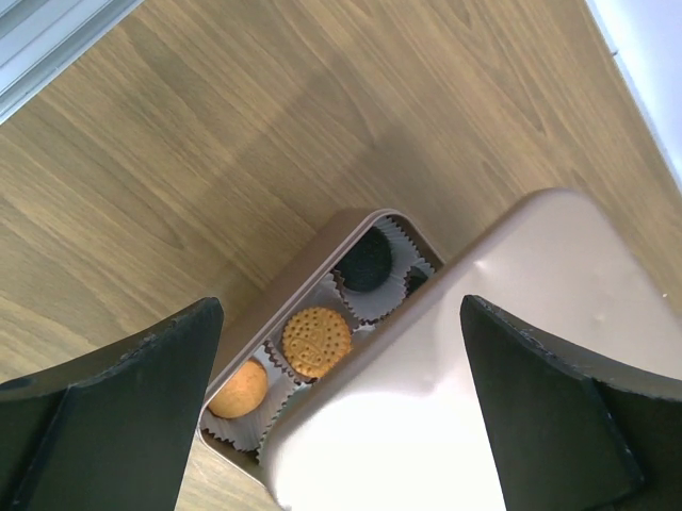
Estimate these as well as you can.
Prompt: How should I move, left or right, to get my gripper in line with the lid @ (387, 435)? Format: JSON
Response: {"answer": "right"}

